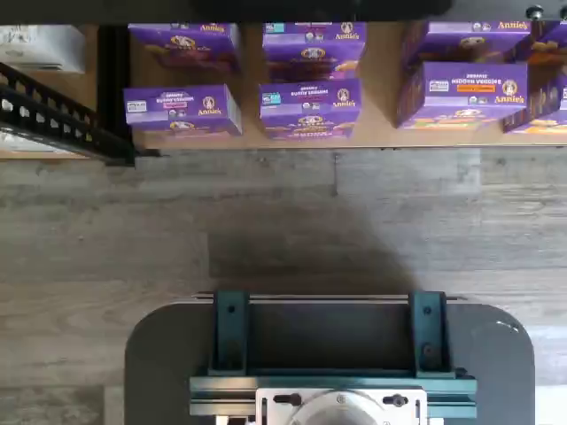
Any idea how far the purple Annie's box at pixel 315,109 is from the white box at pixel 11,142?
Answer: 0.518 m
